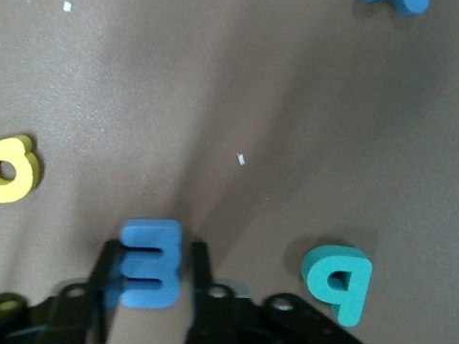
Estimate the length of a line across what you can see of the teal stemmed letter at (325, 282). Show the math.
Actual size ≈ 2.7 cm
Endpoints: (302, 277), (368, 291)
Apparent size = √((368 - 302)² + (291 - 277)²) = 67 px
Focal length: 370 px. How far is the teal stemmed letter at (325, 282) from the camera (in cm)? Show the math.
Distance = focal length × actual size / apparent size = 370 × 2.7 / 67 = 14.9 cm
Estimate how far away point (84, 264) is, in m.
0.16
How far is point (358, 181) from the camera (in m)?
0.15
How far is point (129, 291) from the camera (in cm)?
15.1
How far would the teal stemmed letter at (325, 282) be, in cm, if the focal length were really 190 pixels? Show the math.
Distance = focal length × actual size / apparent size = 190 × 2.7 / 67 = 7.7 cm
